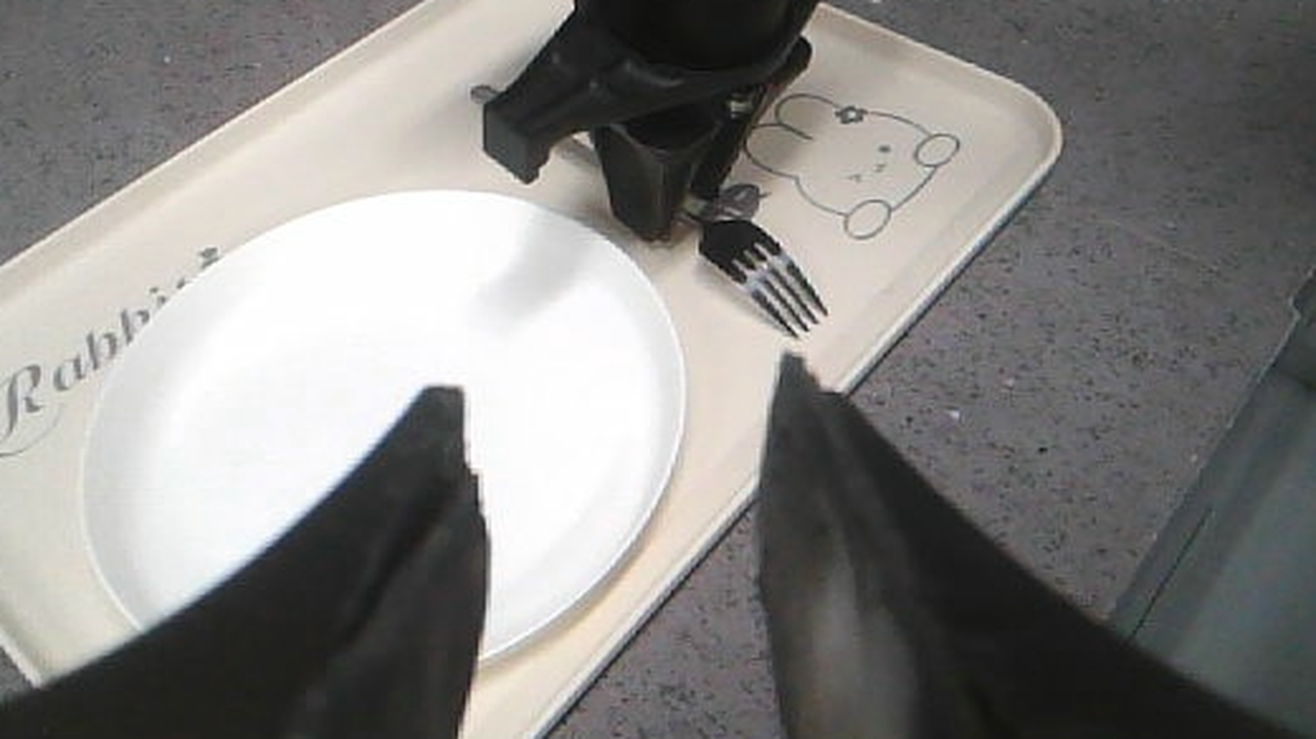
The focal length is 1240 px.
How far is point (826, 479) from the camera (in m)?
0.102
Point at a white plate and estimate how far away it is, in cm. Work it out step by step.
Position in the image: (266, 378)
Edge pixels: (103, 393), (680, 439)
Span in pixels = sqrt((680 - 103)^2 + (439 - 393)^2) = 579 px
Real span: about 18.1 cm
Distance from the camera = focal length * real span / span in pixels = 1240 * 18.1 / 579 = 38.8 cm
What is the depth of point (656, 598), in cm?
34.5
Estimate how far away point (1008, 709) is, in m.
0.068
